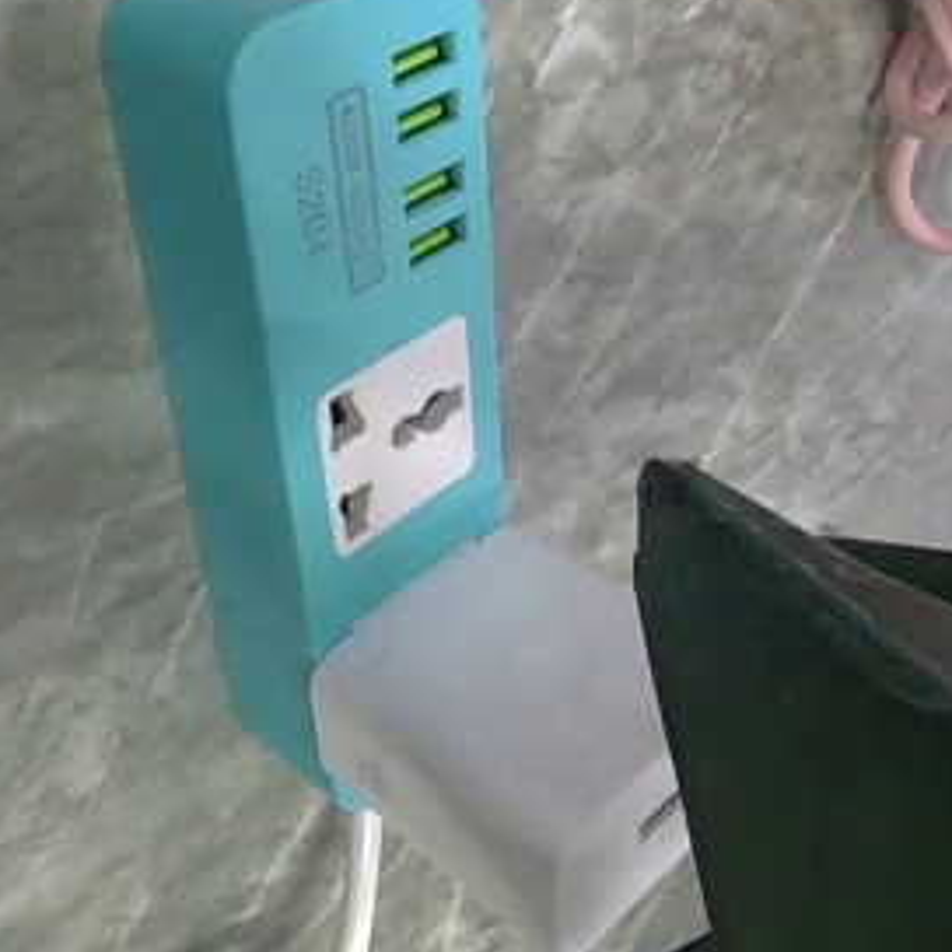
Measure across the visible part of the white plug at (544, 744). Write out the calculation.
Physical size ≈ 6.2 cm
Endpoints: (396, 596), (671, 871)
Size in the image = √((671 - 396)² + (871 - 596)²) = 389 px
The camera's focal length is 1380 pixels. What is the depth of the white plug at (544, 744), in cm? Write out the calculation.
Distance = focal length · physical size / size in the image = 1380 · 6.2 / 389 = 22.0 cm
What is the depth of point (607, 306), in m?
0.32
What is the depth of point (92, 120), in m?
0.21
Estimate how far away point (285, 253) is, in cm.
19.9
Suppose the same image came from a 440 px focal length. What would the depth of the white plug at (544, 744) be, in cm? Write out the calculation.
Distance = focal length · physical size / size in the image = 440 · 6.2 / 389 = 7.0 cm
